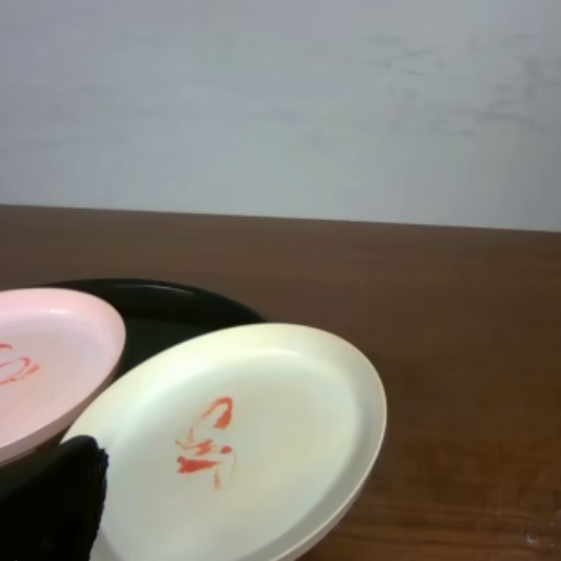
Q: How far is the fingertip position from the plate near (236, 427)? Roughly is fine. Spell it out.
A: two hundred twenty-three millimetres
